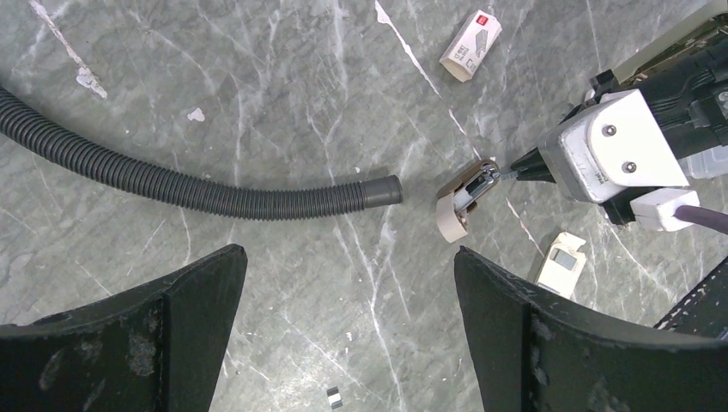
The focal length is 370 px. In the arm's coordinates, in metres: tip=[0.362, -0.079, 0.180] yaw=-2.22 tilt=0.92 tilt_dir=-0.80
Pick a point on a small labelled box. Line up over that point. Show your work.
Small labelled box: pixel (461, 59)
Going straight down, the gripper lands at: (317, 231)
Gap right in the image: about 0.118 m
Gap up in the image: about 0.149 m
Image right, in the arm's axes = (cos(yaw), sin(yaw)) = (cos(-2.22), sin(-2.22)) = (-0.605, -0.797)
Image up, in the arm's axes = (-sin(yaw), cos(yaw)) = (0.797, -0.605)
Move = gap right * image right + gap up * image up = 0.118 * (-0.605, -0.797) + 0.149 * (0.797, -0.605) = (0.047, -0.184) m
New position = tip + move = (0.362, -0.079) + (0.047, -0.184) = (0.409, -0.263) m
Distance to move = sqrt(0.047^2 + (-0.184)^2) = 0.190 m
Already lined up (within 0.02 m)? 0.190 >= 0.02, so no
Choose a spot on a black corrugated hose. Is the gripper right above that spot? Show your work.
Black corrugated hose: pixel (117, 171)
Going straight down, the gripper lands at: (317, 231)
Gap right in the image: about -0.145 m
Gap up in the image: about 0.043 m
Image right, in the arm's axes = (cos(yaw), sin(yaw)) = (cos(-2.22), sin(-2.22)) = (-0.605, -0.797)
Image up, in the arm's axes = (-sin(yaw), cos(yaw)) = (0.797, -0.605)
Move = gap right * image right + gap up * image up = -0.145 * (-0.605, -0.797) + 0.043 * (0.797, -0.605) = (0.122, 0.090) m
New position = tip + move = (0.362, -0.079) + (0.122, 0.090) = (0.484, 0.011) m
Distance to move = sqrt(0.122^2 + 0.090^2) = 0.152 m
Lined up (within 0.02 m)? 0.152 >= 0.02, so no
